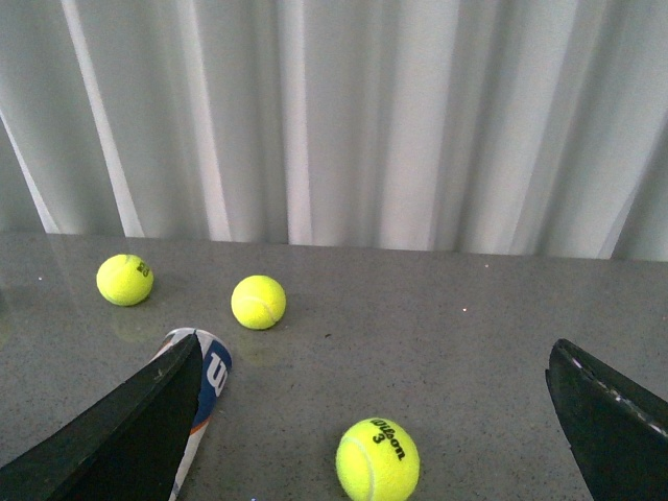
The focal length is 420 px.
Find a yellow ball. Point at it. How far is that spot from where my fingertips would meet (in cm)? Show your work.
Where the fingertips would meet: pixel (367, 348), depth ≈ 10.0 cm
Yellow ball: pixel (377, 454), depth ≈ 32.1 cm
Ahead = object depth − fingertip depth = 32.1 − 10.0 = 22.1 cm
Right of the fingertips ≈ 2.5 cm
Down from the fingertips ≈ 13.2 cm
Total distance = √(ahead² + right² + down²) = √(22.1² + 2.5² + 13.2²) = 25.9 cm
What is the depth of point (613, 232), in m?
0.689
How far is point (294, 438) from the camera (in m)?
0.397
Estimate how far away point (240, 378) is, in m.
0.460
